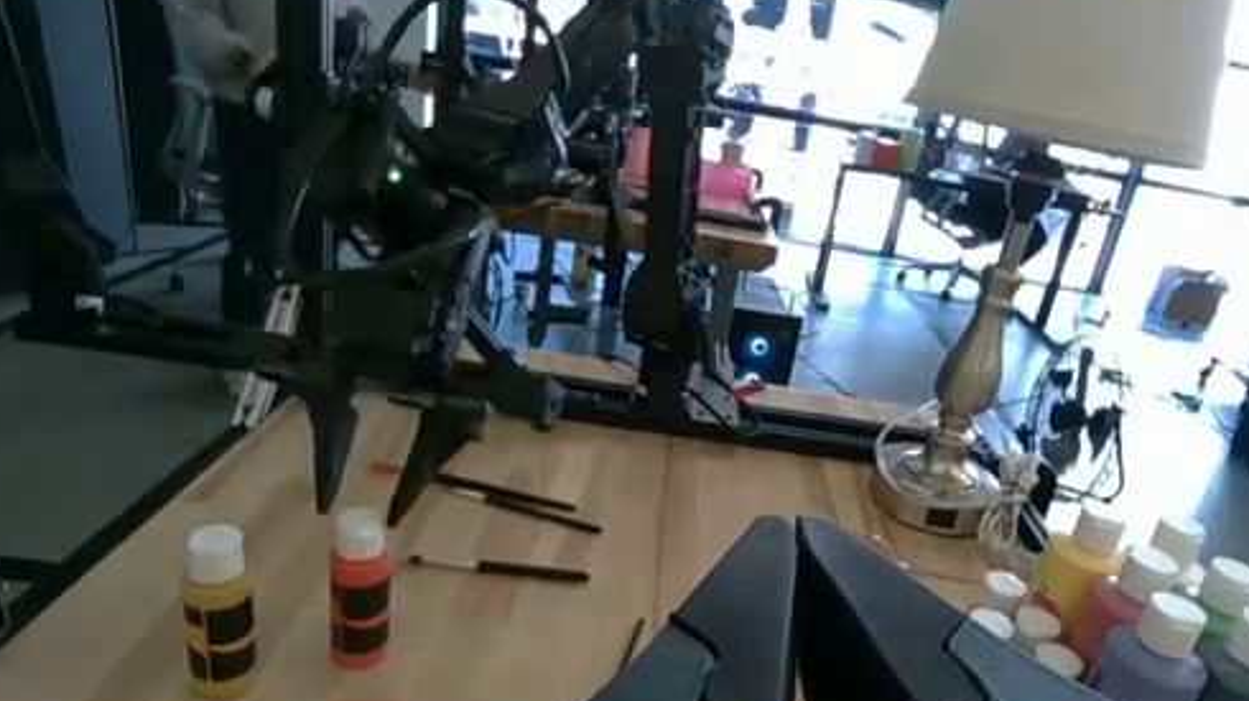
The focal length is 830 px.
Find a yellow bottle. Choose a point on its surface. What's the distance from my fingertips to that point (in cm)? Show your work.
Where the fingertips would meet: pixel (809, 559), depth ≈ 10.9 cm
Yellow bottle: pixel (1082, 559), depth ≈ 50.3 cm
Ahead = object depth - fingertip depth = 50.3 - 10.9 = 39.4 cm
Right of the fingertips ≈ 20.4 cm
Down from the fingertips ≈ 6.8 cm
Straight-line distance = √(ahead² + right² + down²) = √(39.4² + 20.4² + 6.8²) = 44.9 cm
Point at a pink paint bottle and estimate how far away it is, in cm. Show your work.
Location: (1117, 602)
Edges: (1073, 646), (1167, 553)
Size in pixels = √((1167 - 1073)² + (646 - 553)²) = 132 px
True size ≈ 7.6 cm
Depth = focal length · true size / size in pixels = 830 · 7.6 / 132 = 47.8 cm
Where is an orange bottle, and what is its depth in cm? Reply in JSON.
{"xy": [363, 567], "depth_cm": 47.6}
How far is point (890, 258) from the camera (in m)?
4.56
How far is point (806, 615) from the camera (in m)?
0.09
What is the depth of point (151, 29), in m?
2.85
